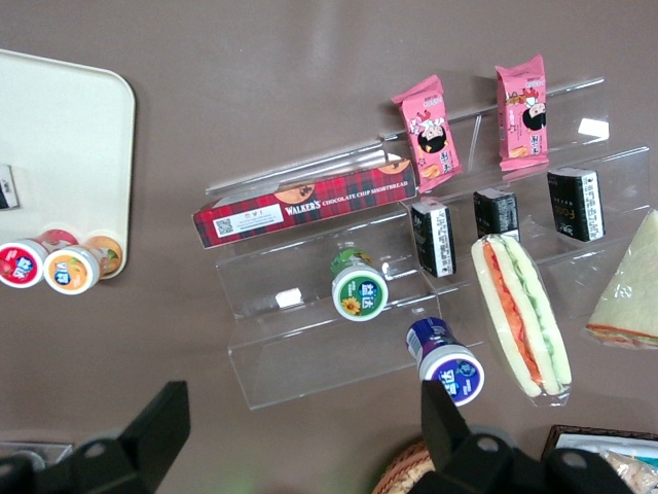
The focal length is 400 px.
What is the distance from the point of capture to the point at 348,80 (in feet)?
1.630

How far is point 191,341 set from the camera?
57.2 centimetres

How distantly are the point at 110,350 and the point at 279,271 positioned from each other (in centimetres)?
27.4

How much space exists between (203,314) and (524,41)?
0.561m

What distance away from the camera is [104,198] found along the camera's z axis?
20.17 inches

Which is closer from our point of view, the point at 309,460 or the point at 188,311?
the point at 188,311

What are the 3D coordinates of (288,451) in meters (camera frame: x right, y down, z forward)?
(-0.072, 0.326, 0.630)

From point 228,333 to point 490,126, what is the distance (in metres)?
0.462

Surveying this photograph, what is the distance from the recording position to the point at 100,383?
57.9 cm

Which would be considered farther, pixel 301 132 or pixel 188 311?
pixel 188 311

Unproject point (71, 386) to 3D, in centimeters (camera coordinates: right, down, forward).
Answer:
(-38.6, 20.5, 57.8)

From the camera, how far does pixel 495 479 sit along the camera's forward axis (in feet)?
0.273

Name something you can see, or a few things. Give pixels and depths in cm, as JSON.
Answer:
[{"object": "red tartan biscuit box", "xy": [303, 206], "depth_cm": 42.1}, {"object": "sandwich", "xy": [522, 314], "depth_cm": 35.6}]

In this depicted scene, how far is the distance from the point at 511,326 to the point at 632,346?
149 mm

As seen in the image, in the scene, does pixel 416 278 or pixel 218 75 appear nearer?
pixel 218 75

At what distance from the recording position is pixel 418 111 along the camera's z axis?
1.468 feet

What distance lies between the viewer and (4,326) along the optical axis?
549 mm

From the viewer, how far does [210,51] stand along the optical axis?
0.479m
